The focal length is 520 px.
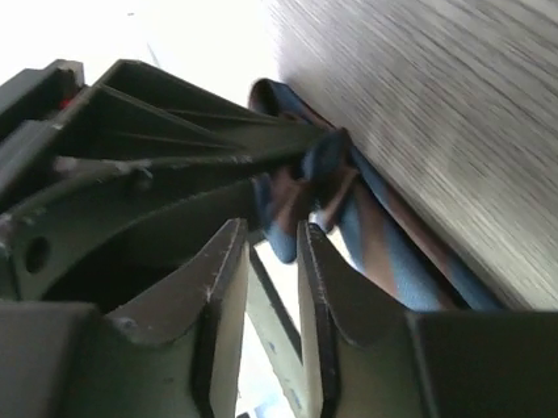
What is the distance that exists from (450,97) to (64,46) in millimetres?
704

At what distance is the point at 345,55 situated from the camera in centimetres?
16.0

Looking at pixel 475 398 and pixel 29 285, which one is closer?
pixel 475 398

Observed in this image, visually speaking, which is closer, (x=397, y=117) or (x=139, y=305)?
(x=139, y=305)

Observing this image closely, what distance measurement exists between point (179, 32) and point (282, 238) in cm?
28.1

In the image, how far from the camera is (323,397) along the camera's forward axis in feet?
0.266

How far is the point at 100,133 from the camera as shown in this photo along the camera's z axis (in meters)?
0.161

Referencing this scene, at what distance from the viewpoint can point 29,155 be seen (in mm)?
122

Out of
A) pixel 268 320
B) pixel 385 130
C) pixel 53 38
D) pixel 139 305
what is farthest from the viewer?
pixel 53 38

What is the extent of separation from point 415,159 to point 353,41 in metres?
0.041

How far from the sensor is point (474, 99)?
0.112 m

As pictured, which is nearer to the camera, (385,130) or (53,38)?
(385,130)

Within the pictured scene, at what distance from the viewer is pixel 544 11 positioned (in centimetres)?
8.8

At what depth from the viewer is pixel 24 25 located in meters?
0.661

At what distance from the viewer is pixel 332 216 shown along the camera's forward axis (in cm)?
18.1

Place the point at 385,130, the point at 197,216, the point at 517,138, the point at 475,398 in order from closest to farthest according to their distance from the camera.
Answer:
the point at 475,398
the point at 517,138
the point at 385,130
the point at 197,216

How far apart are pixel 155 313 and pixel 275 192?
108 millimetres

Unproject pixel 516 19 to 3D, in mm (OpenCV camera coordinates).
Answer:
(45, -36, 94)

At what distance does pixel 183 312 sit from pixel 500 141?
0.075 metres

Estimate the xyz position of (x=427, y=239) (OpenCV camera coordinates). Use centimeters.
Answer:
(4.3, 0.9, 15.1)

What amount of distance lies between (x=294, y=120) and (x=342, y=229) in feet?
0.156

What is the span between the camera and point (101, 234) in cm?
13.1

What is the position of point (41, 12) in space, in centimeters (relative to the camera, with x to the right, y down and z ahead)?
(-31.4, -25.9, 65.6)
